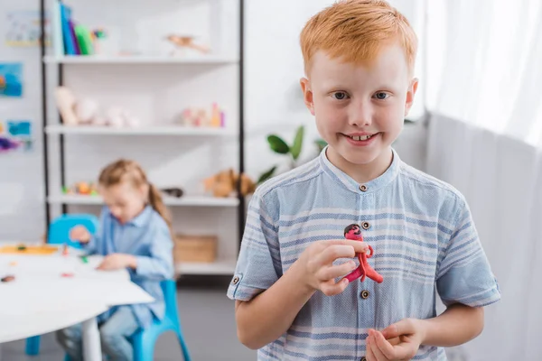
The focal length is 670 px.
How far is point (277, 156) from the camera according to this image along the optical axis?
4215 millimetres

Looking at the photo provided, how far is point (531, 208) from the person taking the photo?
76.1 inches

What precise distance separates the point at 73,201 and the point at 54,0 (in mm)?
1224

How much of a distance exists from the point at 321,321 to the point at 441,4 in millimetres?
2930

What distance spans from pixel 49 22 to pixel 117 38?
18.5 inches

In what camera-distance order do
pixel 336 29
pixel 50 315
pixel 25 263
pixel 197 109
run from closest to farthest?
pixel 336 29
pixel 50 315
pixel 25 263
pixel 197 109

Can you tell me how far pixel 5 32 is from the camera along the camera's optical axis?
14.1 ft

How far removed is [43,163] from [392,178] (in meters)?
3.77

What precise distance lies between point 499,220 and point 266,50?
2273 millimetres

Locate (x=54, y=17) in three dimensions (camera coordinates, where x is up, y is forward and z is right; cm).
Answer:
(95, 391, -126)

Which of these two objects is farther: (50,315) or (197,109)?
(197,109)

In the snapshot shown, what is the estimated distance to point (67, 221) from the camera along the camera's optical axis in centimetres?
288

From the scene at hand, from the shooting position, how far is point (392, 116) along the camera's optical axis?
85cm

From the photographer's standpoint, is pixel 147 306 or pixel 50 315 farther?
pixel 147 306

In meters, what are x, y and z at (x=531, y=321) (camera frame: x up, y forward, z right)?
(-0.39, 1.85, 0.72)

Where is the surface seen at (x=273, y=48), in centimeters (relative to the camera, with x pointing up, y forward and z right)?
(82, 417, 1)

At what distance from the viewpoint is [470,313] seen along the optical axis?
0.95 metres

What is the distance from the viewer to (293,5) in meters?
4.14

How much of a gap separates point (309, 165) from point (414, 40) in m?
0.23

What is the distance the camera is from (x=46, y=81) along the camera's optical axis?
4.30 metres

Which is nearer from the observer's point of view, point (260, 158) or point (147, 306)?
point (147, 306)

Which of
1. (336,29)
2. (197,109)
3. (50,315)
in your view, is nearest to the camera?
(336,29)

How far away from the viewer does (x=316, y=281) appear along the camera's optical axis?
0.81 m
